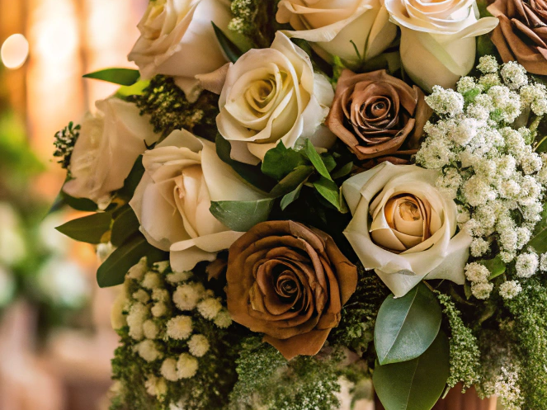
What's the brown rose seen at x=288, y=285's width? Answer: 0.08 meters
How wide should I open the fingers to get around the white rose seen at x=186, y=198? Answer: 0.09 meters
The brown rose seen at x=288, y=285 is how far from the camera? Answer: 1.33 meters
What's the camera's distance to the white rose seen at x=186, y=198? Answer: 1.36 meters
